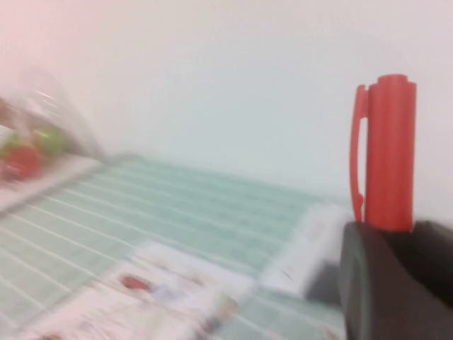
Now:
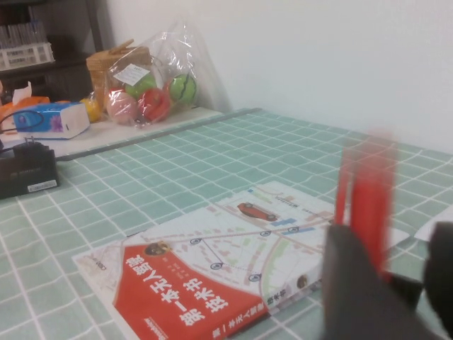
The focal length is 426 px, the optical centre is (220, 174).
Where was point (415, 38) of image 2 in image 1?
[249, 102]
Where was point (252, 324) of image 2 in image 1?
out of view
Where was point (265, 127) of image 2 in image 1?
[140, 177]
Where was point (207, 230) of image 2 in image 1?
[93, 311]
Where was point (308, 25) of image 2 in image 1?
[163, 87]
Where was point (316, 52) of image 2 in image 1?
[174, 109]
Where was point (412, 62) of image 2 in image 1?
[250, 121]
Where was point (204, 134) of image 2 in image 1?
[82, 192]
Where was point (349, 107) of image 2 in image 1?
[209, 154]
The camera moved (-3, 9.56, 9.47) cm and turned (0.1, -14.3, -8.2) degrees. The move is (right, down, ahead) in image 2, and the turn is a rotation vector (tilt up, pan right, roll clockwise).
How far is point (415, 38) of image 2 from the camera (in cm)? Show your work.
Match in image 1: (249, 102)
Lens distortion: small
Without the rotation = (249, 102) rotated by (-0.1, 14.3, 8.2) degrees = (370, 112)
Shift in y = 112 - 38 = 74 px
Pixels from centre = 112 - 174 = -62 px
Depth = (focal length · move down - pixels from centre · move ahead) / shift = (426 · 9.56 - (-62) · 9.47) / 74 = (4072.56 - (-587.14)) / 74 = 4659.7 / 74 = 63.0 cm
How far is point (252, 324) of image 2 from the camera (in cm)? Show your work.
Match in image 1: out of view, so can't triangulate
Estimated depth ≈ 34.4 cm
